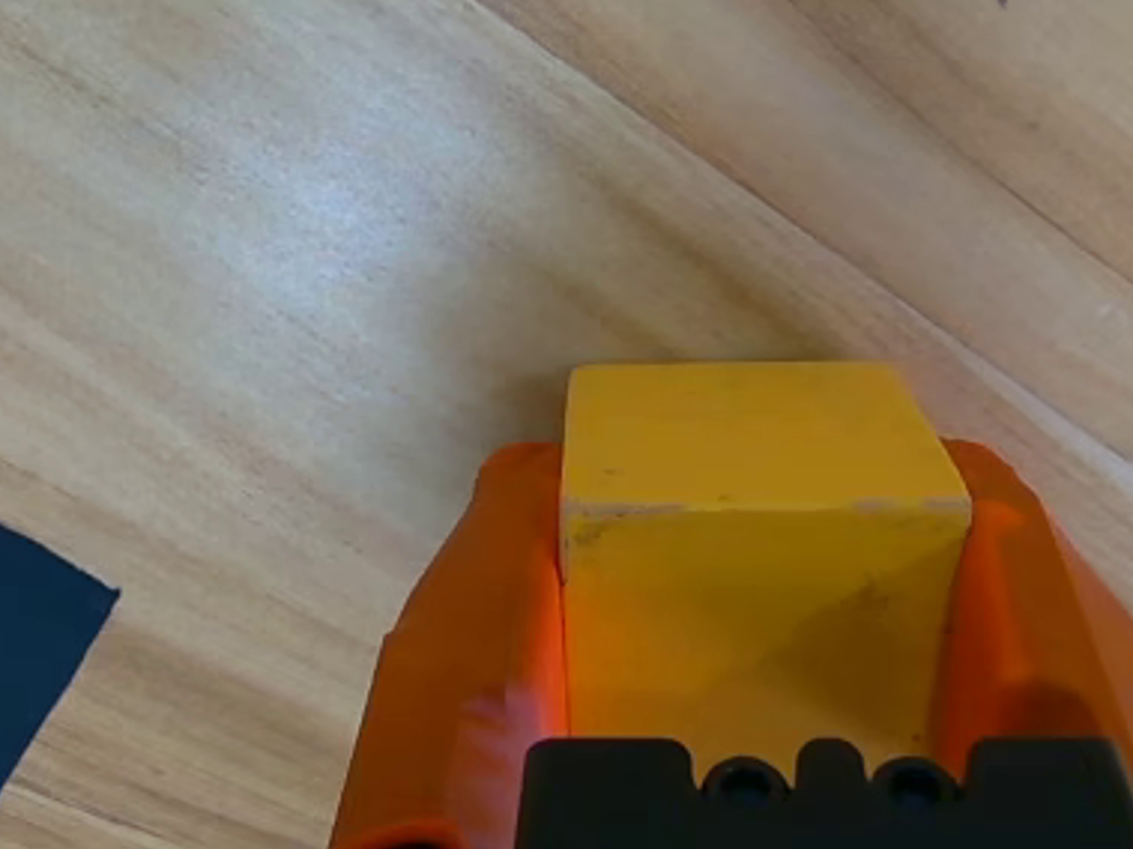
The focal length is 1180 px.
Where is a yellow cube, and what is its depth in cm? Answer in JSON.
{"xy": [766, 515], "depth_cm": 11.8}
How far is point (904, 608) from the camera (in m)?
0.125
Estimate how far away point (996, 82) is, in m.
0.139
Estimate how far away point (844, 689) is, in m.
0.130
